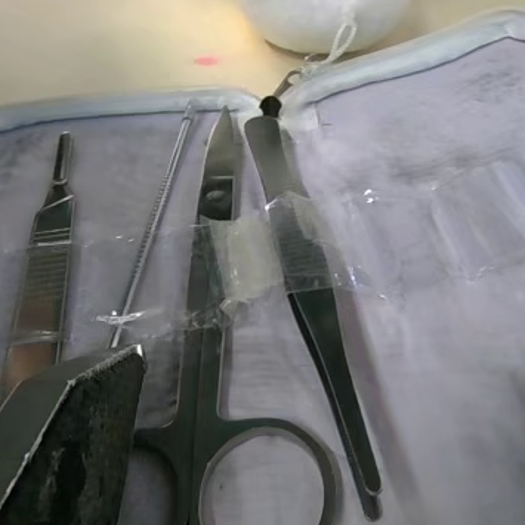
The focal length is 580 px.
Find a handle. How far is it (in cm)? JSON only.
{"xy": [227, 435], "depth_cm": 9.5}
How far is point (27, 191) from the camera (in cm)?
13.4
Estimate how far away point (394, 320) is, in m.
0.108
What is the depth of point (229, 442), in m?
0.095
